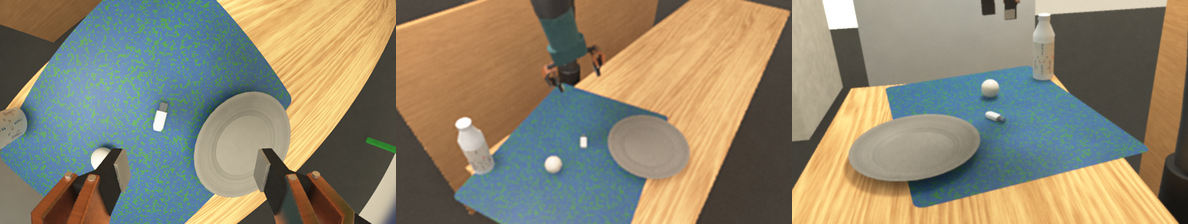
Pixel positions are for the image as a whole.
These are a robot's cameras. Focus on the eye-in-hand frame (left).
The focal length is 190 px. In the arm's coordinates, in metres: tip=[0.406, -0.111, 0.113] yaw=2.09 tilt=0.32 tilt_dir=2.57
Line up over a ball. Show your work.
Ball: pixel (99, 156)
Spot straight below the gripper: (157, 107)
Offset right in the picture ~ -0.101 m
Offset up in the picture ~ -0.066 m
Picture right, in the arm's axes = (cos(yaw), sin(yaw)) = (cos(2.09), sin(2.09)) = (-0.496, 0.868)
Picture up, in the arm's axes = (-sin(yaw), cos(yaw)) = (-0.868, -0.496)
Move = offset right * picture right + offset up * picture up = -0.101 * (-0.496, 0.868) + (-0.066) * (-0.868, -0.496) = (0.107, -0.055) m
Goal = tip + move = (0.406, -0.111) + (0.107, -0.055) = (0.513, -0.166) m
Length of the move = sqrt(0.107**2 + (-0.055)**2) = 0.120 m
Lined up already (within 0.02 m)? 0.120 >= 0.02, so no
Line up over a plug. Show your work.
Plug: pixel (160, 116)
Spot straight below the gripper: (157, 107)
Offset right in the picture ~ 0.003 m
Offset up in the picture ~ -0.015 m
Picture right, in the arm's axes = (cos(yaw), sin(yaw)) = (cos(2.09), sin(2.09)) = (-0.496, 0.868)
Picture up, in the arm's axes = (-sin(yaw), cos(yaw)) = (-0.868, -0.496)
Move = offset right * picture right + offset up * picture up = 0.003 * (-0.496, 0.868) + (-0.015) * (-0.868, -0.496) = (0.012, 0.010) m
Goal = tip + move = (0.406, -0.111) + (0.012, 0.010) = (0.418, -0.101) m
Length of the move = sqrt(0.012**2 + 0.010**2) = 0.016 m
Lined up already (within 0.02 m)? 0.016 < 0.02, so yes
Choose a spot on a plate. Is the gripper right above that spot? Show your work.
Plate: pixel (239, 142)
Spot straight below the gripper: (157, 107)
Offset right in the picture ~ 0.160 m
Offset up in the picture ~ -0.081 m
Picture right, in the arm's axes = (cos(yaw), sin(yaw)) = (cos(2.09), sin(2.09)) = (-0.496, 0.868)
Picture up, in the arm's axes = (-sin(yaw), cos(yaw)) = (-0.868, -0.496)
Move = offset right * picture right + offset up * picture up = 0.160 * (-0.496, 0.868) + (-0.081) * (-0.868, -0.496) = (-0.009, 0.179) m
Goal = tip + move = (0.406, -0.111) + (-0.009, 0.179) = (0.397, 0.068) m
Length of the move = sqrt((-0.009)**2 + 0.179**2) = 0.179 m
Lined up (within 0.02 m)? 0.179 >= 0.02, so no
